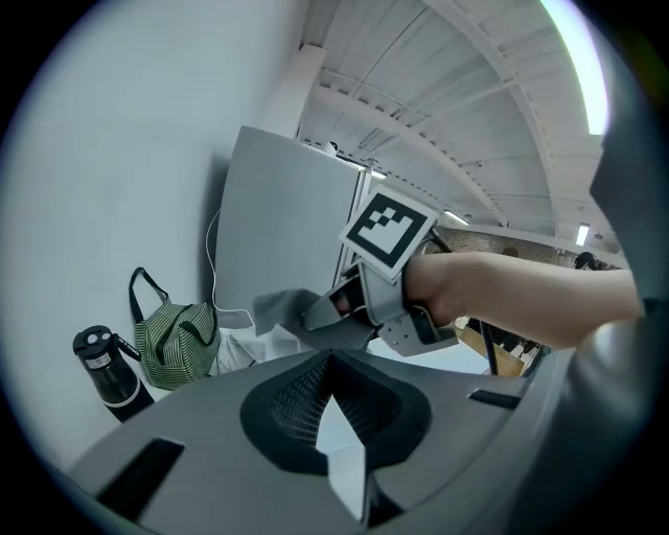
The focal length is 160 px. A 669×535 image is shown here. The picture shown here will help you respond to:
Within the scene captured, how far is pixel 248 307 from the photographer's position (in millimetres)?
625

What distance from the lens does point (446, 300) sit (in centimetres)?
12.4

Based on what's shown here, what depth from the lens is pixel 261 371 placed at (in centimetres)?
6.7

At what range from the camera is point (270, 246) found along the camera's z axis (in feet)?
2.007

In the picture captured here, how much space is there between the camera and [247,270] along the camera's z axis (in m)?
0.597

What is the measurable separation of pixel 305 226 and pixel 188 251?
47.8 centimetres

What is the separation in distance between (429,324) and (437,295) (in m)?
0.030

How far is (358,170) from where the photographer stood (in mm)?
655

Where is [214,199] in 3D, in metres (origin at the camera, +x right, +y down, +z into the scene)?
(-0.552, -0.301, 0.599)

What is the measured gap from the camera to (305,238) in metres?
0.656

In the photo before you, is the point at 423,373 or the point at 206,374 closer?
the point at 423,373

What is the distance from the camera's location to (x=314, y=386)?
0.077m

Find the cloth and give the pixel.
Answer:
(274, 308)

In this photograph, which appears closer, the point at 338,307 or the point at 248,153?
the point at 338,307

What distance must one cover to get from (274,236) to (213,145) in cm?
46.7

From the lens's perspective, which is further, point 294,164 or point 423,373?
point 294,164

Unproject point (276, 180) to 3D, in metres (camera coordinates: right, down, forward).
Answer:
(-0.227, -0.331, 0.561)

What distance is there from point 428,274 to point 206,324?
48.1 centimetres
